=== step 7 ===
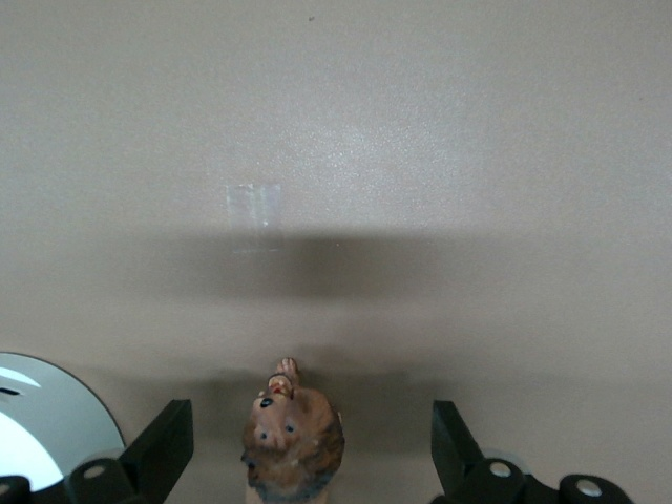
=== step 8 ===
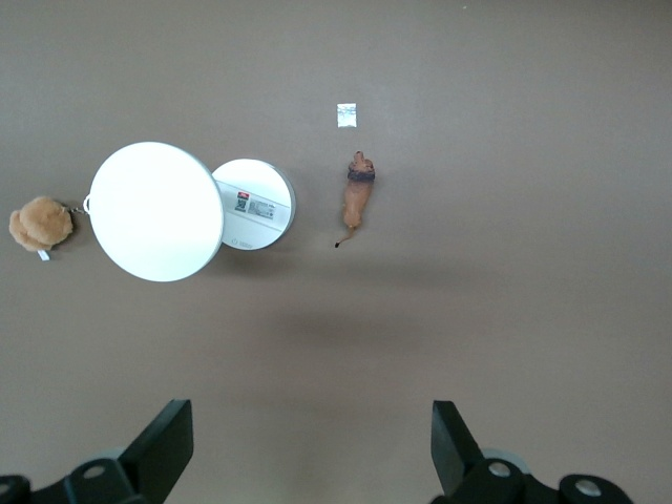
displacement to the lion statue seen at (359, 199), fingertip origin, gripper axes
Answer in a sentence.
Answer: For the tool tip to get to the lion statue seen at (359, 199), move it 35 millimetres right, 103 millimetres up and 350 millimetres forward.
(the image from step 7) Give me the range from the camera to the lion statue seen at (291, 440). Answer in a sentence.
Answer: The lion statue seen at (291, 440) sits 124 millimetres from the camera.
